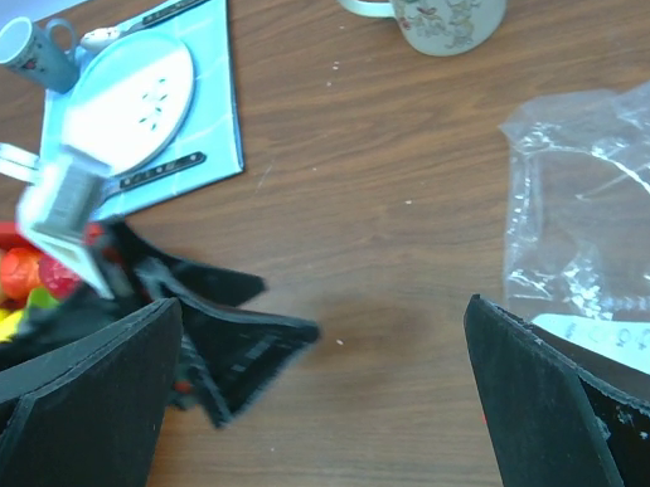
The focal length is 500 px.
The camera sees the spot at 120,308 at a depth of 0.25 m.
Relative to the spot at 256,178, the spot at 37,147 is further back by 0.17 m.
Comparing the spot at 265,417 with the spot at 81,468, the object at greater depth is the spot at 265,417.
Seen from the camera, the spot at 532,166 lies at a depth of 0.42 m.
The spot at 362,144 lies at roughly 0.49 m from the camera.
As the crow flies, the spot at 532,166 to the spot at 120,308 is 0.34 m.
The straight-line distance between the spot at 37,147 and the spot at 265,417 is 0.52 m.
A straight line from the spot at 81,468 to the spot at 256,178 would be 0.45 m long.
